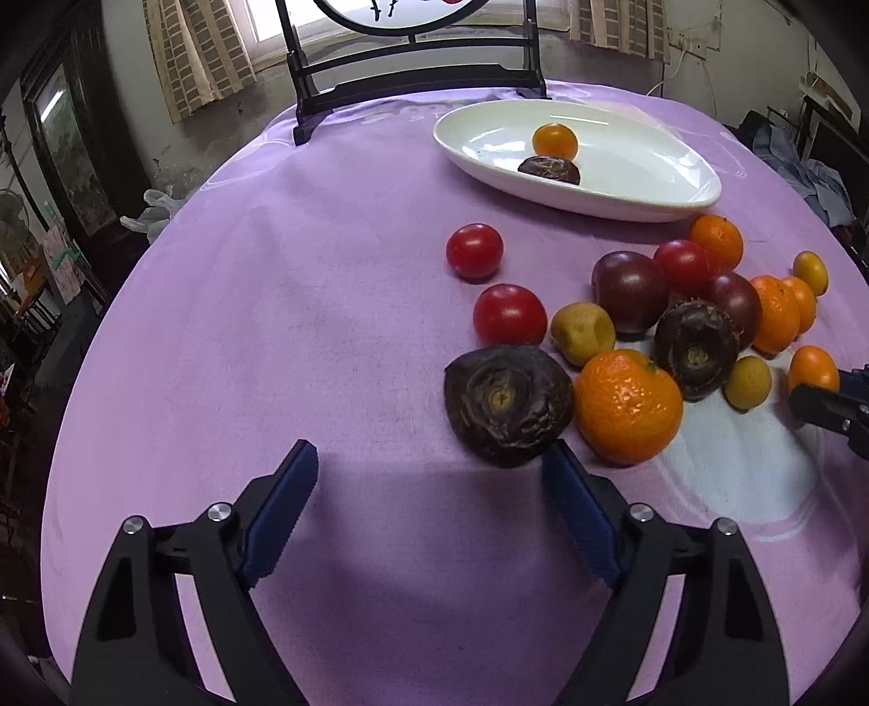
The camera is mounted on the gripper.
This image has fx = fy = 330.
Side to side, the width of the dark brown wrinkled fruit located at (x=508, y=398) is about 4.3cm.
Measured point to point, the dark brown wrinkled fruit located at (x=508, y=398) and the purple cloth located at (x=300, y=302) are 12.6cm apart.
The white plate has a depth from the camera of 22.4cm.
